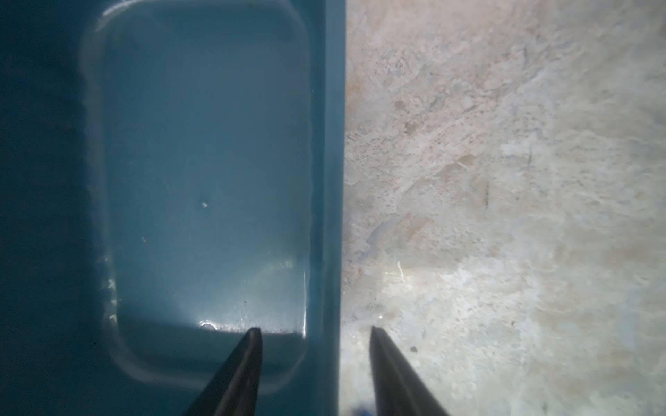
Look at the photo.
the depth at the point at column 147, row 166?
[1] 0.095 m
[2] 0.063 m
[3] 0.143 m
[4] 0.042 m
[3] 0.143 m

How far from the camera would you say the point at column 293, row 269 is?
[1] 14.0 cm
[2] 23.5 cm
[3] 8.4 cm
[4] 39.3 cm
[1] 14.0 cm

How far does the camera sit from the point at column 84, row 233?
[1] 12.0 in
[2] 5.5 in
[2] 5.5 in

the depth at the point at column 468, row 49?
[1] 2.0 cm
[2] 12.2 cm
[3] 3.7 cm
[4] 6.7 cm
[2] 12.2 cm

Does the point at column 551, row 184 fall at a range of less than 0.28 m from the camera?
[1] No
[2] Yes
[2] Yes

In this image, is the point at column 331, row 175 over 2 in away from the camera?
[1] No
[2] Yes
[2] Yes

